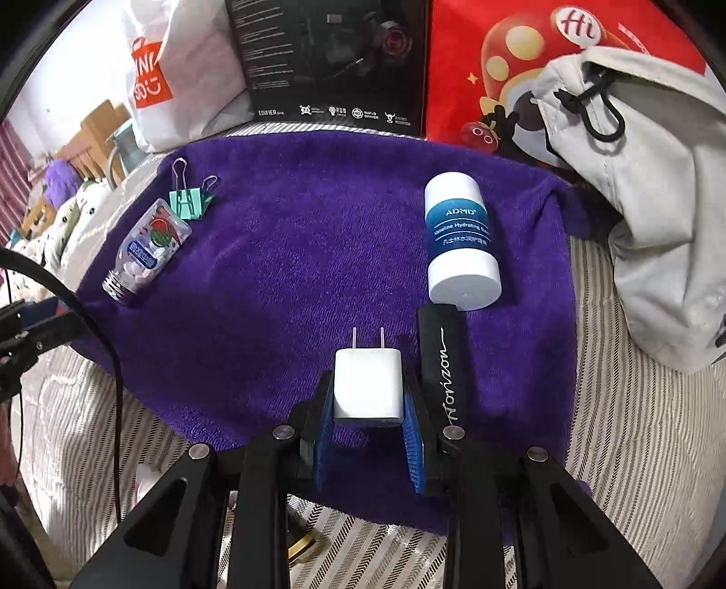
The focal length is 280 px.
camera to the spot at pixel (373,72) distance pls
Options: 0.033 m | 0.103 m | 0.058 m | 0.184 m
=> 0.184 m
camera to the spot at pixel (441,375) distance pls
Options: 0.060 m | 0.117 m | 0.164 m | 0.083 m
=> 0.117 m
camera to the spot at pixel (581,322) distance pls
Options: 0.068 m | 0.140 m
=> 0.140 m
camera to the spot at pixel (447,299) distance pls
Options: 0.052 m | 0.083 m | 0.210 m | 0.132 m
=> 0.132 m
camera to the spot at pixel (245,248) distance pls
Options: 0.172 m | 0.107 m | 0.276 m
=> 0.172 m
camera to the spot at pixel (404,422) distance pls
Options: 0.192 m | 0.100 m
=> 0.100 m
